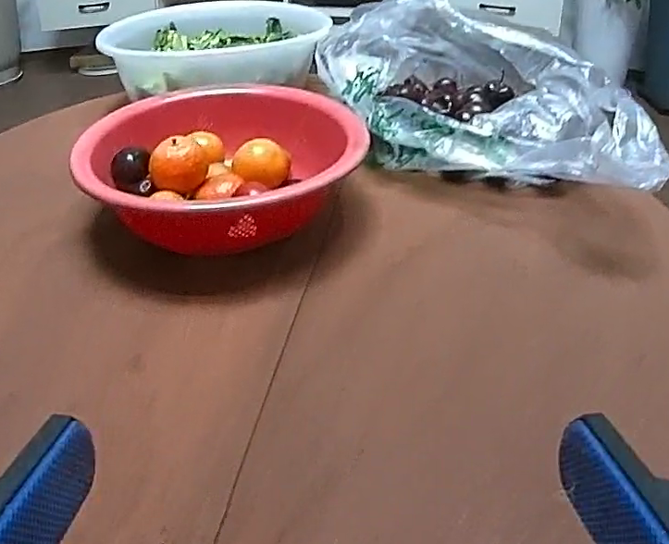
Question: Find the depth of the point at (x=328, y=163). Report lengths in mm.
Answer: 390 millimetres or so.

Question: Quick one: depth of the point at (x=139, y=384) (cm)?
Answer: I'd say 26.1 centimetres.

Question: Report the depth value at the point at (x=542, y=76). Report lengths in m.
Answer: Estimated at 0.435 metres.

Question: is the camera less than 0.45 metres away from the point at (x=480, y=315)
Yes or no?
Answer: yes

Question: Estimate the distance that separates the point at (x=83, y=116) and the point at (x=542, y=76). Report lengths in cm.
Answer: It's about 45.3 centimetres.

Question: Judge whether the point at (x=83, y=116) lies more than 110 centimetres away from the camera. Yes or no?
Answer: no

